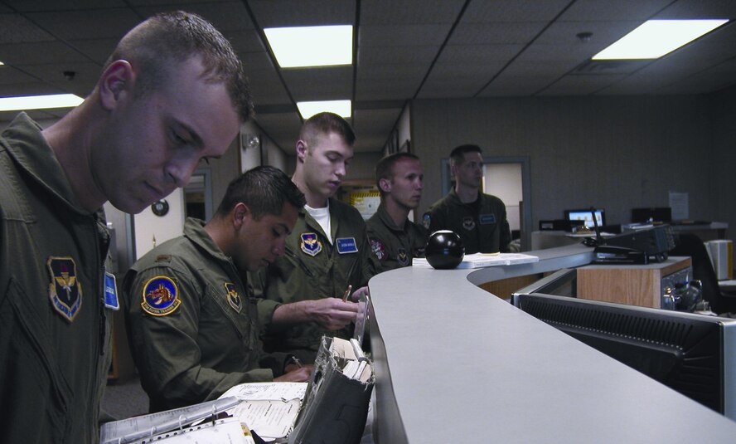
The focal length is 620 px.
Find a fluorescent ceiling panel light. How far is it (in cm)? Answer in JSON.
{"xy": [657, 38], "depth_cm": 421.1}
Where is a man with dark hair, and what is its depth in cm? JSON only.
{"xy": [318, 247], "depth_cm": 226.5}
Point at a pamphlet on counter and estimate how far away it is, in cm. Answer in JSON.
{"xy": [486, 260], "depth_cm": 171.8}
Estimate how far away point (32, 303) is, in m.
1.09
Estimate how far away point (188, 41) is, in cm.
123.5
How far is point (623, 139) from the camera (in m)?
5.95
